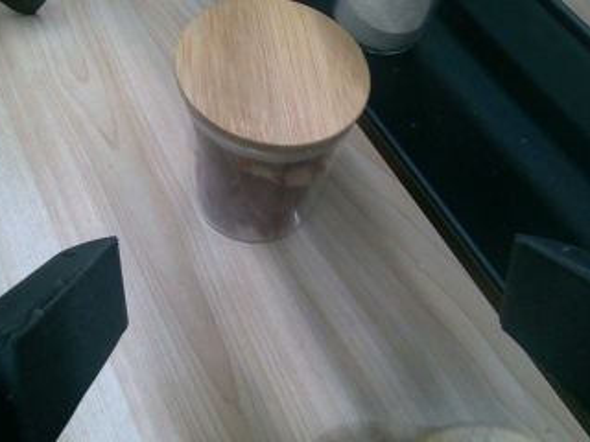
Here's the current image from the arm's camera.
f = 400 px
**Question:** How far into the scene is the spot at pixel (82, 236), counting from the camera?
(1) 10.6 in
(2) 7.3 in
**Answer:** (2)

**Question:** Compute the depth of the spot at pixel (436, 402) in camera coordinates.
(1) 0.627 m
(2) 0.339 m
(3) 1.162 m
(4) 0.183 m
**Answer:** (4)

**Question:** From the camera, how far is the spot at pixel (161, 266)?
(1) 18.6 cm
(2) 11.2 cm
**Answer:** (1)

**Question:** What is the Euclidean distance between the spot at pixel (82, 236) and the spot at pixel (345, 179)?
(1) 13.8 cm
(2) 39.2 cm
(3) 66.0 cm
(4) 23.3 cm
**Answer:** (1)

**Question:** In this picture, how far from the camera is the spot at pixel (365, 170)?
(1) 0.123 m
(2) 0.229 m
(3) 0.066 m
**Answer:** (2)

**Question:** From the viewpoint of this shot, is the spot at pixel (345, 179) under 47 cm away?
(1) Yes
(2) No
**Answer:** (1)

